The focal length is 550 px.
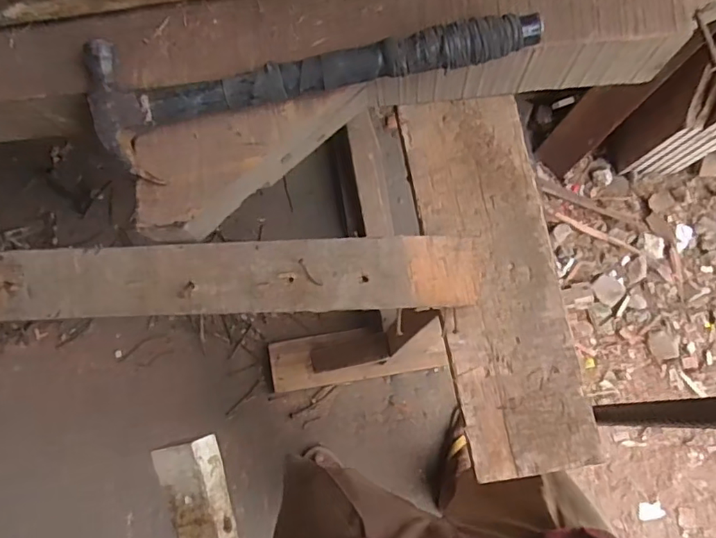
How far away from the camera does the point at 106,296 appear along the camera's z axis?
0.444 metres

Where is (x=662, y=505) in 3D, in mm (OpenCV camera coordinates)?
(667, 518, 1202)

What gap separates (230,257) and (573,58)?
31.3cm

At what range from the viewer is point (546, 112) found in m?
1.294

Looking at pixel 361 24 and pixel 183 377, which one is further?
pixel 183 377

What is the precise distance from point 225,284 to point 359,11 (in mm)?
238

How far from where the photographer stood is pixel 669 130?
107.3 centimetres

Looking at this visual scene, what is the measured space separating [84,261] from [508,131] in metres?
0.375

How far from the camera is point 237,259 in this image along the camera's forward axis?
0.438 meters

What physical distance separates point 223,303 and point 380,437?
2.829 feet

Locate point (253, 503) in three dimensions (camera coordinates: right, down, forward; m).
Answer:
(-0.226, 0.507, 1.173)

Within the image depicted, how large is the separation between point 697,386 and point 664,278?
0.823 ft

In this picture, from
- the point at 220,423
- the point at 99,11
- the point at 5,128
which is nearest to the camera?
the point at 99,11

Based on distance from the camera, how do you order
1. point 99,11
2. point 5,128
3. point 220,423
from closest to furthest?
1. point 99,11
2. point 5,128
3. point 220,423

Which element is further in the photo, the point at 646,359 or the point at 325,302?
the point at 646,359

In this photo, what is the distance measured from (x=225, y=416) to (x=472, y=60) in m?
1.012

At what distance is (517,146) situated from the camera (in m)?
0.487

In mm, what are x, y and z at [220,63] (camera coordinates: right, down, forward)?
(-107, -159, 428)

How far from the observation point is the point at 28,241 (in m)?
1.259

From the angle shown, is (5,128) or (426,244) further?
(5,128)

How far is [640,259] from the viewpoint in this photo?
127.2 centimetres

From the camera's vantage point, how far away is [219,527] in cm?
44.9

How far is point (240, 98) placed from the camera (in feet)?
1.344
